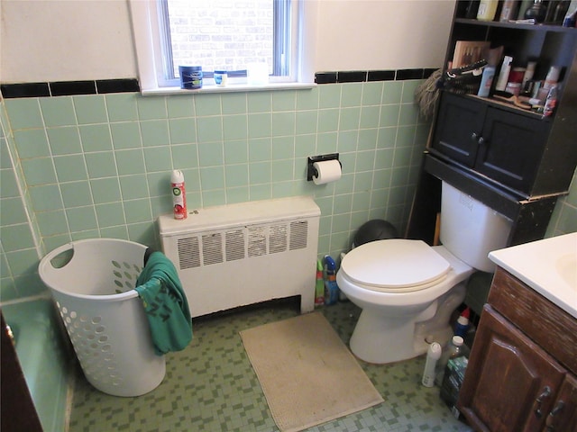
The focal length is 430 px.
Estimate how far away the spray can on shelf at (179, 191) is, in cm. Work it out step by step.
Opposite edges: (176, 169), (180, 219)
Physical size ≈ 21.1 cm
Size in the image = √((180 − 176)² + (219 − 169)²) = 50 px
Distance = focal length × physical size ÷ size in the image = 430 × 21.1 ÷ 50 = 181.5 cm
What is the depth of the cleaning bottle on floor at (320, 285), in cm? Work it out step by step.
Opposite edges: (320, 260), (318, 306)
Physical size ≈ 24.3 cm
Size in the image = √((320 − 318)² + (306 − 260)²) = 46 px
Distance = focal length × physical size ÷ size in the image = 430 × 24.3 ÷ 46 = 227.2 cm
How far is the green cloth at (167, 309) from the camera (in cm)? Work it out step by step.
Opposite edges: (149, 253), (181, 350)
Physical size ≈ 38.1 cm
Size in the image = √((181 − 149)² + (350 − 253)²) = 102 px
Distance = focal length × physical size ÷ size in the image = 430 × 38.1 ÷ 102 = 160.6 cm
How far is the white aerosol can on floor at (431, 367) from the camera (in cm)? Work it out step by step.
Opposite edges: (436, 342), (425, 386)
Physical size ≈ 19.0 cm
Size in the image = √((436 − 425)² + (386 − 342)²) = 45 px
Distance = focal length × physical size ÷ size in the image = 430 × 19.0 ÷ 45 = 181.6 cm
